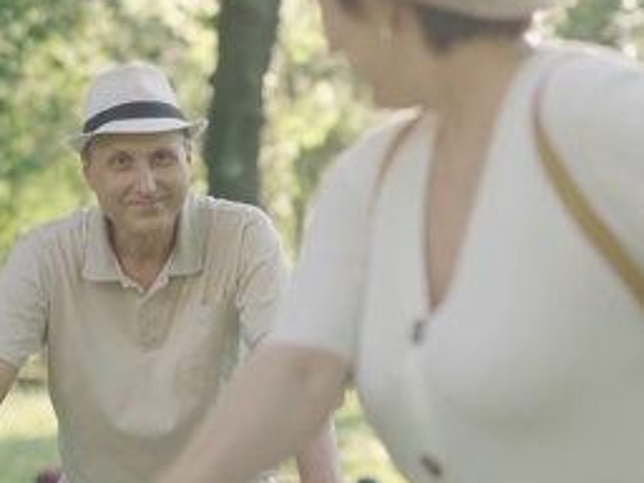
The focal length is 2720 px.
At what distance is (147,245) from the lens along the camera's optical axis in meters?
6.00

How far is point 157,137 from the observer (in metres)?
6.02

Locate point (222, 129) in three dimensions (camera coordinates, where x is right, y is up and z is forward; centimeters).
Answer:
(-59, 66, 1619)

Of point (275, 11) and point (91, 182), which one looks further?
point (275, 11)

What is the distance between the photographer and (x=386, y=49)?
3.43 meters

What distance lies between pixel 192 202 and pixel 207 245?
126mm

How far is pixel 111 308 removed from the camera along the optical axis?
6.02 meters

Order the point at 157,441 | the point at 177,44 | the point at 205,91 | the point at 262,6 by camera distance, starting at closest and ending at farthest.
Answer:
the point at 157,441, the point at 262,6, the point at 177,44, the point at 205,91

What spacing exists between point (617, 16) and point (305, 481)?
29.8 meters

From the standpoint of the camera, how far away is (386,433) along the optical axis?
3430 millimetres

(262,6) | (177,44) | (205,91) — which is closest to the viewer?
(262,6)

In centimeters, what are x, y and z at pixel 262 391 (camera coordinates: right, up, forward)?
(-8, -20, 357)

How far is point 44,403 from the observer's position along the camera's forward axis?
47.4 metres

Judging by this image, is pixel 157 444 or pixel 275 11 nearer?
pixel 157 444

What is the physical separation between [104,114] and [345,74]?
1286 inches

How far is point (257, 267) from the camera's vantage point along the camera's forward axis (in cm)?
594

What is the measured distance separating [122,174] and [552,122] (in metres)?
2.85

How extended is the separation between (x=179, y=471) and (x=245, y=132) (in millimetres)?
12768

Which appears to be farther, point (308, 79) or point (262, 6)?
point (308, 79)

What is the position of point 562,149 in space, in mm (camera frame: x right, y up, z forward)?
(287, 110, 3243)

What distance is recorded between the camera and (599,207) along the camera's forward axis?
10.6 ft

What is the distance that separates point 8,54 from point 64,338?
1203 cm

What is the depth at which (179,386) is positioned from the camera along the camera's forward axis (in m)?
5.99
